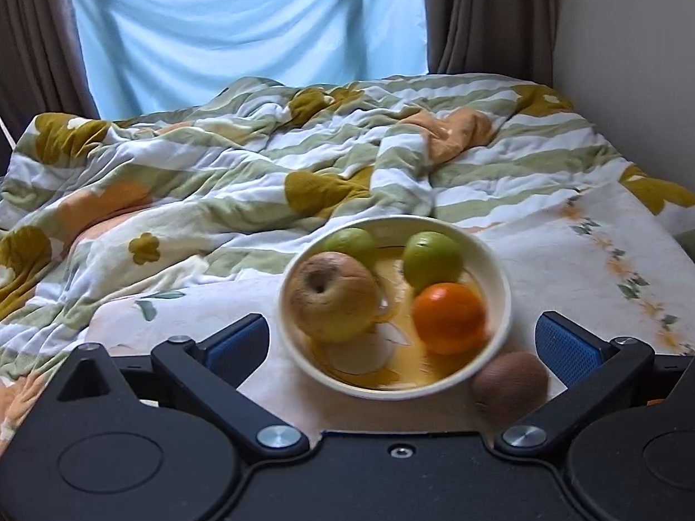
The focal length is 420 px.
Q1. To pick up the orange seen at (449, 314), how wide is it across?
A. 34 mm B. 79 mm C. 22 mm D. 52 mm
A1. D

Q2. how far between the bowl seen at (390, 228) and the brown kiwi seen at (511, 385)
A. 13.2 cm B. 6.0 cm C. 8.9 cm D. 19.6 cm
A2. D

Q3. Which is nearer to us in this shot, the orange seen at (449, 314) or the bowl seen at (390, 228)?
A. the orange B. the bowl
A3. A

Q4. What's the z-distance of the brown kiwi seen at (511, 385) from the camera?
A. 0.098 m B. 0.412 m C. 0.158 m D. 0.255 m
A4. D

